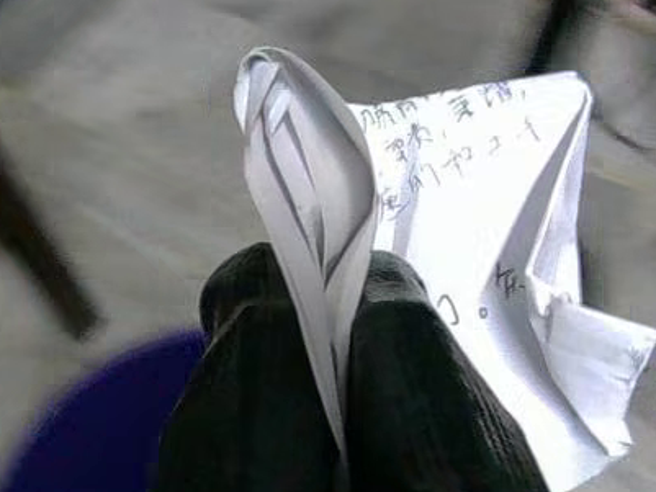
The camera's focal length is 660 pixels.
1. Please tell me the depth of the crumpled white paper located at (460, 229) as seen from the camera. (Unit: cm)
Looks like 12.3 cm.
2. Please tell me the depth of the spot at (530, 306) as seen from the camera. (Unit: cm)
Looks like 12.3 cm.
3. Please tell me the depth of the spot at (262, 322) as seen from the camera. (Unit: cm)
Looks like 6.4 cm.
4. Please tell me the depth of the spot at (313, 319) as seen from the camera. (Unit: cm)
Looks like 6.7 cm.
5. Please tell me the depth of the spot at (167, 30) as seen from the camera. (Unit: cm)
Looks like 94.4 cm.
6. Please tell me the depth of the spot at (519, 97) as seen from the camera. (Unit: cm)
Looks like 12.8 cm.
